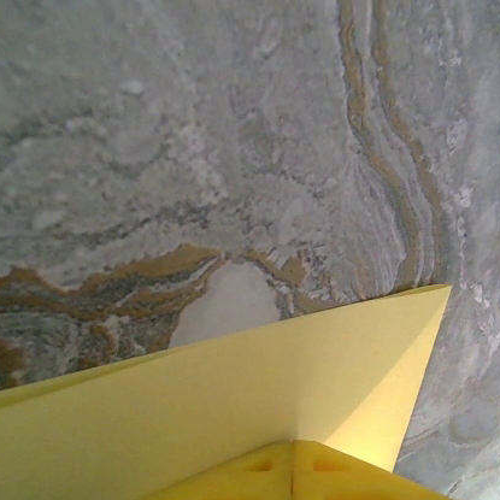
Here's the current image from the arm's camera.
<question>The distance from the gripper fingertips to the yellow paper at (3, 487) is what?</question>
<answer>5.2 cm</answer>
